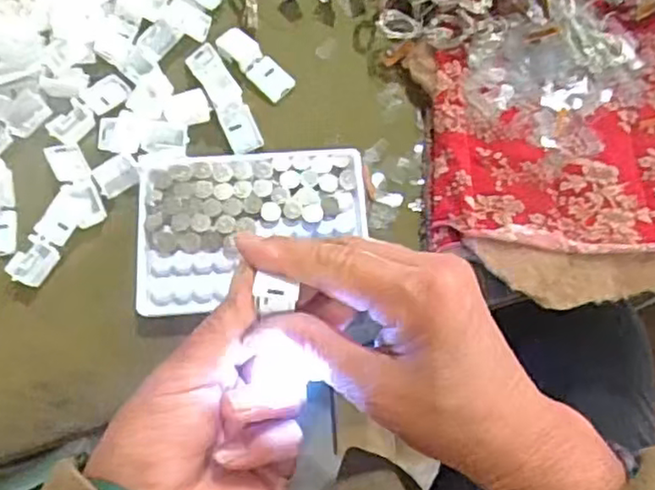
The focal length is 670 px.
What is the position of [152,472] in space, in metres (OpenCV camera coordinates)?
(-0.065, 0.085, 0.248)

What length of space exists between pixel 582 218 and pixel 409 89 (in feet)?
0.433

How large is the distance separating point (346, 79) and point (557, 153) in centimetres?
13.8

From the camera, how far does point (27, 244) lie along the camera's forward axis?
0.385 meters

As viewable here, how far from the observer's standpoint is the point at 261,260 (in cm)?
27.9

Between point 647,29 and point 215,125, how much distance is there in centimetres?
27.5

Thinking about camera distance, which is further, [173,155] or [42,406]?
[173,155]

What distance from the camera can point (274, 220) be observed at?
1.247ft

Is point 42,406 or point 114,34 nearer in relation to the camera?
point 42,406

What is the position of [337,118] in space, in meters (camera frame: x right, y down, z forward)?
(0.006, -0.079, 0.417)

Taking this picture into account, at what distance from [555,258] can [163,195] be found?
0.736 ft

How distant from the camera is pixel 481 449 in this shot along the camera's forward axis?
10.31 inches

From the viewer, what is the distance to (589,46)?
401mm

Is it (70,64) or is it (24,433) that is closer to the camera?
(24,433)

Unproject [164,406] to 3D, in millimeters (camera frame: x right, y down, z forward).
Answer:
(-63, 62, 256)

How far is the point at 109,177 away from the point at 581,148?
0.917 ft

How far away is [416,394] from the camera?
10.18 inches

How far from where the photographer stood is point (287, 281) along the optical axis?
274 mm

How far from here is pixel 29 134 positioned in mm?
408

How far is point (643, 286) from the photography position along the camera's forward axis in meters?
0.366

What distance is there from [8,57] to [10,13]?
2.5cm
